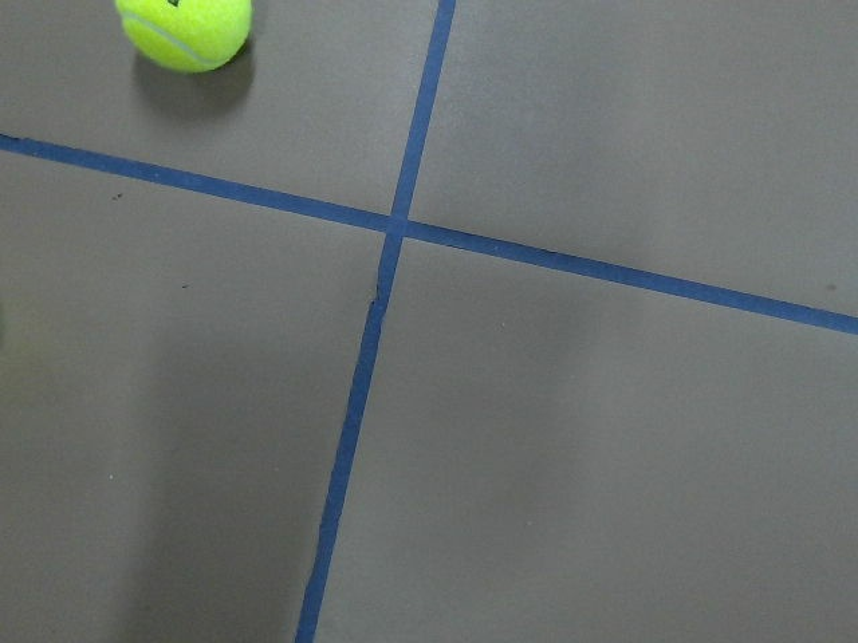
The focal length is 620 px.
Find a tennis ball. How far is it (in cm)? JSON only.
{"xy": [185, 34], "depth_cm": 31.2}
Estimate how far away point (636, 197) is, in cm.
36.6
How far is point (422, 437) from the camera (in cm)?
35.0
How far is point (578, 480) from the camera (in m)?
0.351
